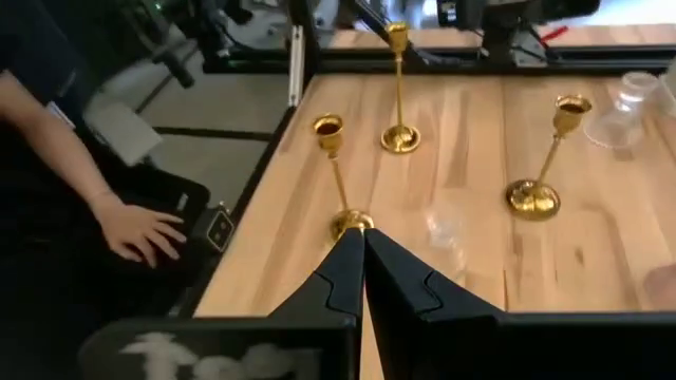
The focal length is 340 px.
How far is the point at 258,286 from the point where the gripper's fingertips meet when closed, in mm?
367

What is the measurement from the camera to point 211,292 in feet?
1.462

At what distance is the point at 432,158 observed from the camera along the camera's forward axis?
0.533 meters

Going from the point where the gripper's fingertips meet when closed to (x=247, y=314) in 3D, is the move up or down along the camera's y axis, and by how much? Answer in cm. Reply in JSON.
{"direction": "down", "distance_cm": 13.6}

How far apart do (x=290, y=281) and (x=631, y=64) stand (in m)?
0.659

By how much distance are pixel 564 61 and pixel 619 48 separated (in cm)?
10.0

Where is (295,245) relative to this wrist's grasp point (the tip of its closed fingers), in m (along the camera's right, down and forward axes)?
(-0.066, 0.060, 0.364)

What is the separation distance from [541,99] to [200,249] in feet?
1.934

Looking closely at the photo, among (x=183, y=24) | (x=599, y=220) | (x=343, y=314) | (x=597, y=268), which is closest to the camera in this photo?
(x=343, y=314)

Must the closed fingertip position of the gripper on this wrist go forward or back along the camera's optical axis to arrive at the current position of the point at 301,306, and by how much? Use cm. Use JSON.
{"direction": "back", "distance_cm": 4.9}

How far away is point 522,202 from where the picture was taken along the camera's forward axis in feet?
1.465

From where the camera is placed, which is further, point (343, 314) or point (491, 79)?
point (491, 79)

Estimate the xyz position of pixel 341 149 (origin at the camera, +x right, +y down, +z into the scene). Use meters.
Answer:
(0.010, -0.065, 0.578)

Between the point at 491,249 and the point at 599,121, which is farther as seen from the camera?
the point at 599,121

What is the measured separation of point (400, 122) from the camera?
0.543m

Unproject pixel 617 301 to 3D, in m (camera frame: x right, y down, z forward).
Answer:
(0.301, 0.121, 0.364)

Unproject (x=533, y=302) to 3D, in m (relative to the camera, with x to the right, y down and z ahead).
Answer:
(0.219, 0.126, 0.377)

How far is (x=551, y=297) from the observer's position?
1.236ft

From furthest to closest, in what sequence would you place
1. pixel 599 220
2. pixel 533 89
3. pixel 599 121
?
1. pixel 533 89
2. pixel 599 121
3. pixel 599 220

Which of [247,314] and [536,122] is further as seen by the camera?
[536,122]

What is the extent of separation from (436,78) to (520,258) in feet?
1.268

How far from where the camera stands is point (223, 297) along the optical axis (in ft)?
1.443

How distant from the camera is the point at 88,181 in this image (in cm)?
59.7

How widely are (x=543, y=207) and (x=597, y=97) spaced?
26.7 centimetres

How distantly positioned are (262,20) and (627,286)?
817 millimetres

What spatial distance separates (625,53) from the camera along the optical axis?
59.6cm

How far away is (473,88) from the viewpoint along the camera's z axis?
2.046 feet
